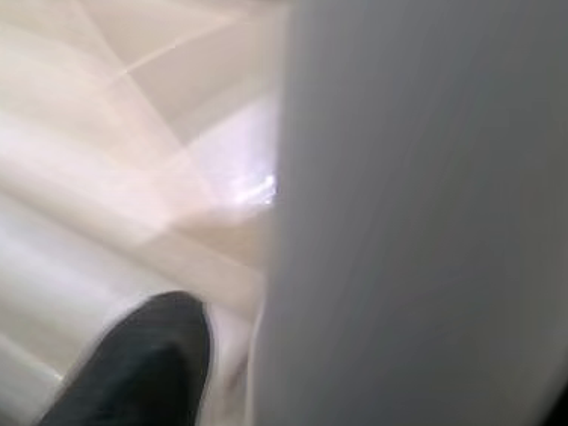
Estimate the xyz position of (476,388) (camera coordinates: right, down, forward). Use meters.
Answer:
(0.019, 0.017, 0.058)

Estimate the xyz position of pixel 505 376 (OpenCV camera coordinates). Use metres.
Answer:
(0.022, 0.016, 0.058)

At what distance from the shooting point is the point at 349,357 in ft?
0.19

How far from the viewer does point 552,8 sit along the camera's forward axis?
0.04 m

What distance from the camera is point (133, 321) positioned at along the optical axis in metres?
0.08

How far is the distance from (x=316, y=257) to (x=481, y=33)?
0.94 inches

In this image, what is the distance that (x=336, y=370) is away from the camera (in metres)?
0.06

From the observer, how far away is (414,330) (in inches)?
2.18

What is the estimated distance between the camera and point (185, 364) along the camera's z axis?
7.8cm

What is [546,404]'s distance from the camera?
0.216 feet

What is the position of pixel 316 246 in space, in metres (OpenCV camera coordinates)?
(0.003, 0.003, 0.057)

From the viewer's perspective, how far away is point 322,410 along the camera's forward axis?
0.06 m

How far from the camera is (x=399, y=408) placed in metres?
0.06
